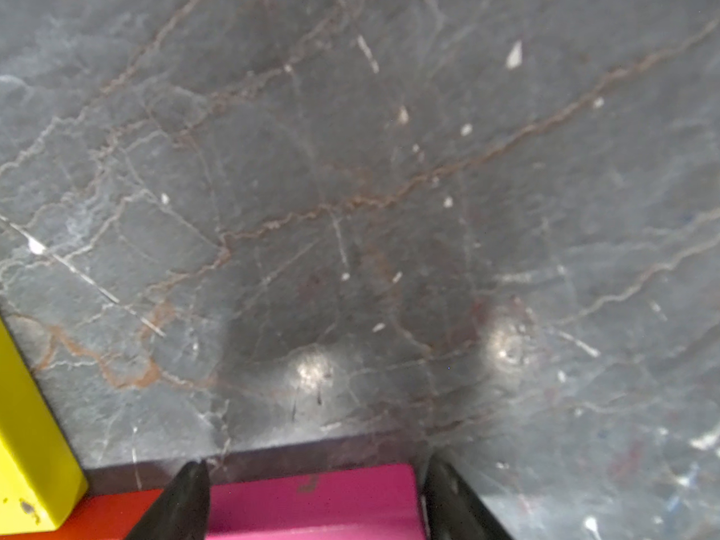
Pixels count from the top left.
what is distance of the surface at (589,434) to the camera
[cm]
Approx. 9.1 centimeters
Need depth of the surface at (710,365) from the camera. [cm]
Approx. 8.4 centimeters
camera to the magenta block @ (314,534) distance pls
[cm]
Approx. 8.9 centimeters
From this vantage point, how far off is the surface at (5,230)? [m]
Approx. 0.080 meters
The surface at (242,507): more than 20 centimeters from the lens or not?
No
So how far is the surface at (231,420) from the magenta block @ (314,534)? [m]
Approx. 0.031 meters
